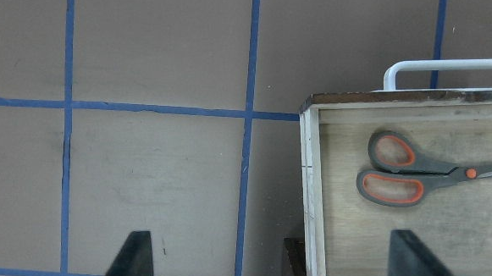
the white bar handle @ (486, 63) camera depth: 0.390 m
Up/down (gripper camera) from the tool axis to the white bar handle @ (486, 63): up
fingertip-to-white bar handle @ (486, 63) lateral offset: 0.224 m to the right
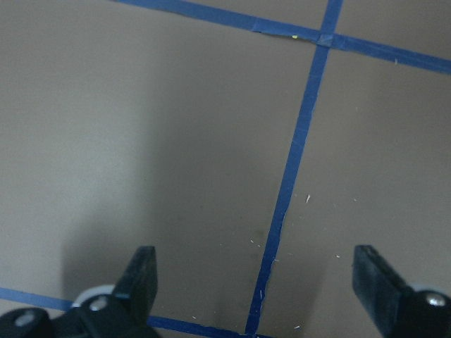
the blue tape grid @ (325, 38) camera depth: 0.228 m
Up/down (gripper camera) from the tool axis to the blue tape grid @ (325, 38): up
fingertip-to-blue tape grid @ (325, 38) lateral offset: 0.052 m to the right
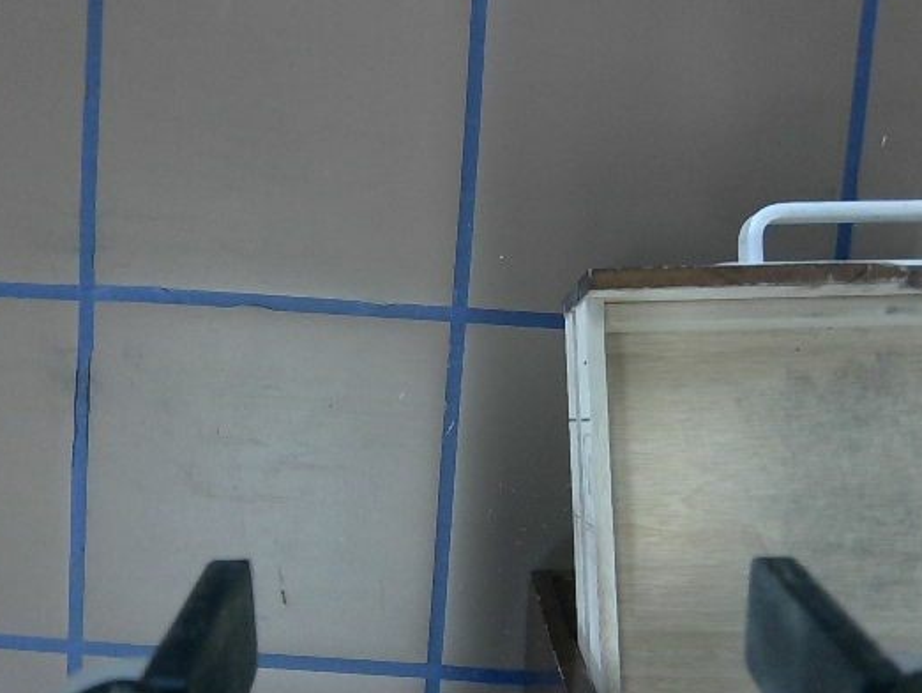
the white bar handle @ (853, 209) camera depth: 0.391 m
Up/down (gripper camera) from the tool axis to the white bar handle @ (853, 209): up
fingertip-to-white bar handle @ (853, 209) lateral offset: 0.178 m to the right
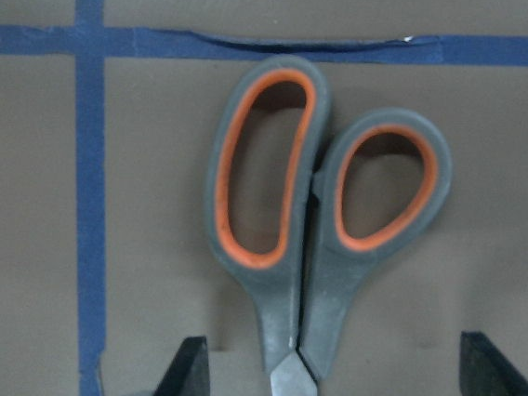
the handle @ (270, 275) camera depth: 0.141 m
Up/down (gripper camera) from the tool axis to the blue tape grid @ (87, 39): up
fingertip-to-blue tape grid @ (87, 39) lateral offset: 0.083 m to the left
